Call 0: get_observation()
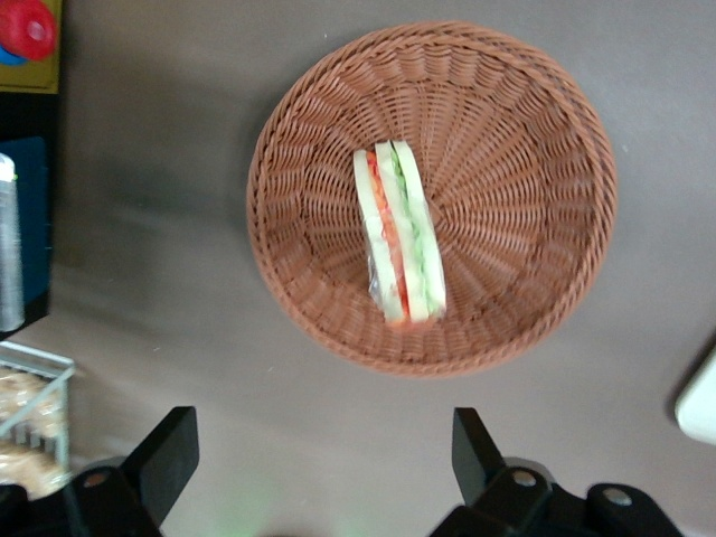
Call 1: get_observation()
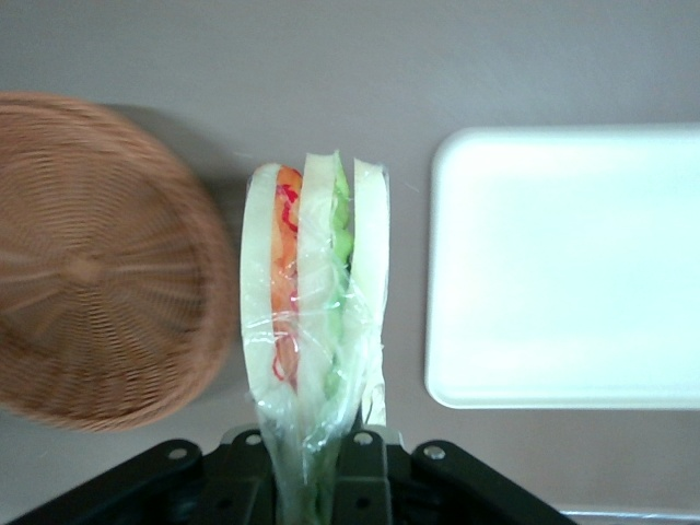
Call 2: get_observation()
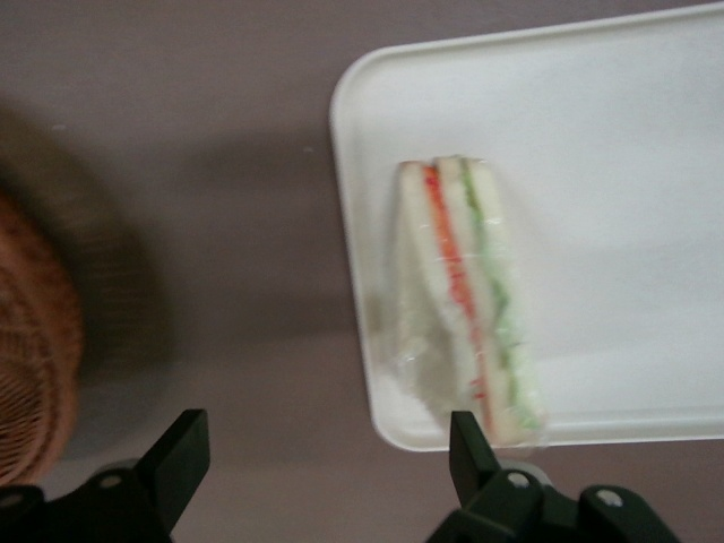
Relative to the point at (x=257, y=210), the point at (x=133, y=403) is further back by seven centimetres.
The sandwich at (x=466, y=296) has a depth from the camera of twenty-two centimetres.
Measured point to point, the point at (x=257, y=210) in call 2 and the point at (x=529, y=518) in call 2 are twenty-two centimetres apart.
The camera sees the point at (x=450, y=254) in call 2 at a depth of twenty-three centimetres.
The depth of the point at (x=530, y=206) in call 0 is thirty-eight centimetres.
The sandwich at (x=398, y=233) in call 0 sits thirty-two centimetres from the camera.
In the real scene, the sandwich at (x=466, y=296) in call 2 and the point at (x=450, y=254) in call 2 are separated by two centimetres, point to point.
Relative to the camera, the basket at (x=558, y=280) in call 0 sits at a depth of thirty-seven centimetres.
